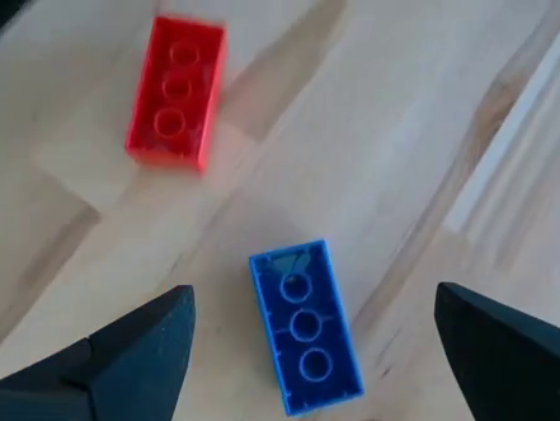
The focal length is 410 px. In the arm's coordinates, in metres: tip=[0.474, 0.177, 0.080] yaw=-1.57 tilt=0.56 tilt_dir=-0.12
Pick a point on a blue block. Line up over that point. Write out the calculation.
Blue block: pixel (305, 326)
Spot straight below the gripper: (296, 305)
Gap right in the image: about 0.003 m
Gap up in the image: about -0.008 m
Image right, in the arm's axes = (cos(yaw), sin(yaw)) = (cos(-1.57), sin(-1.57)) = (0.001, -1.000)
Image up, in the arm's axes = (-sin(yaw), cos(yaw)) = (1.000, 0.001)
Move = gap right * image right + gap up * image up = 0.003 * (0.001, -1.000) + (-0.008) * (1.000, 0.001) = (-0.008, -0.003) m
Goal = tip + move = (0.474, 0.177) + (-0.008, -0.003) = (0.466, 0.174) m
Length of the move = sqrt((-0.008)^2 + (-0.003)^2) = 0.009 m
Lined up to begin with (within 0.02 m)? 0.009 < 0.02, so yes
